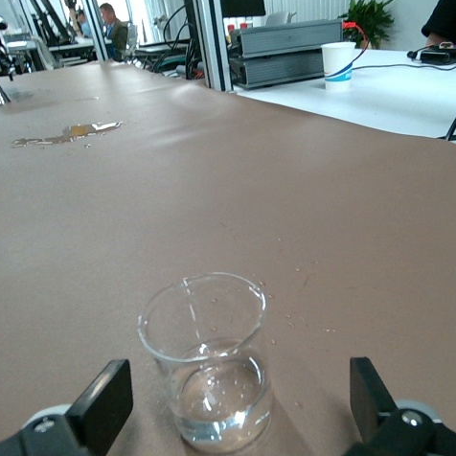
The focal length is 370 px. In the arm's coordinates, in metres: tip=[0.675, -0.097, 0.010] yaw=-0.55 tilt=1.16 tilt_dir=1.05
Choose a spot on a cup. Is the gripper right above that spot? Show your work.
Cup: at (201, 324)
Spot straight below the gripper: (246, 388)
Error right in the image ≈ -0.028 m
Error up in the image ≈ 0.048 m
Image right, in the arm's axes = (cos(yaw), sin(yaw)) = (cos(-0.55), sin(-0.55)) = (0.853, -0.523)
Image up, in the arm's axes = (-sin(yaw), cos(yaw)) = (0.523, 0.853)
Move = error right * image right + error up * image up = -0.028 * (0.853, -0.523) + 0.048 * (0.523, 0.853) = (0.001, 0.056) m
New position = tip + move = (0.675, -0.097) + (0.001, 0.056) = (0.676, -0.041) m
Length of the move = sqrt(0.001^2 + 0.056^2) = 0.056 m
Lined up (within 0.02 m)? 0.056 >= 0.02, so no
